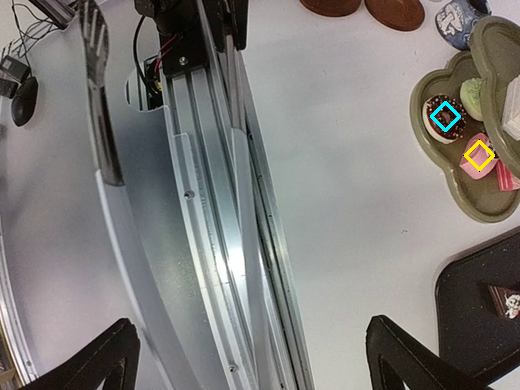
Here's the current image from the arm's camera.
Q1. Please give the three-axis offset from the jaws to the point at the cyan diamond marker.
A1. 264 mm to the right, then 47 mm up, then 261 mm forward

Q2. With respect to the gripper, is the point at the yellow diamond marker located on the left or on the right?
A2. right

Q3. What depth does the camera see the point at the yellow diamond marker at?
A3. 287 mm

